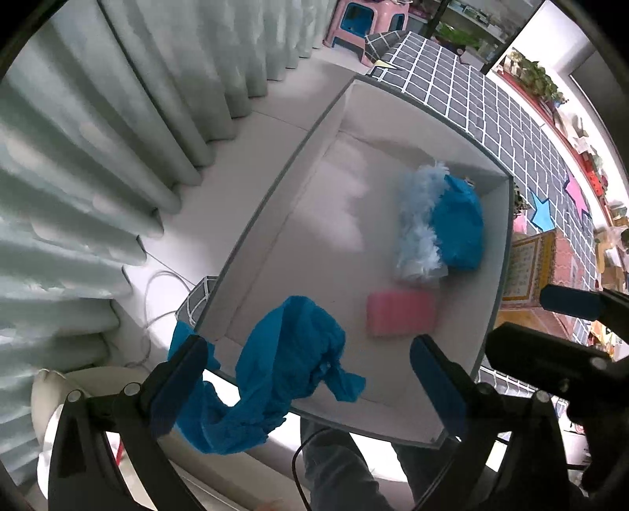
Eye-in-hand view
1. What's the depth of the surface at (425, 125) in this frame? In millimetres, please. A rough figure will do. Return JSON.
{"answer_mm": 199}
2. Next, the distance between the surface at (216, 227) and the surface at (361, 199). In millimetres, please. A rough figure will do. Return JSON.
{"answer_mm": 666}
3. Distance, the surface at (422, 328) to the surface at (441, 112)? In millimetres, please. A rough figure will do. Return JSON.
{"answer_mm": 351}
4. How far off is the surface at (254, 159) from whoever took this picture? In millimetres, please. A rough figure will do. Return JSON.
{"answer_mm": 838}
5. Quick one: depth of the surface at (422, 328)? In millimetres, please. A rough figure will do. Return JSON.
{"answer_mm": 226}
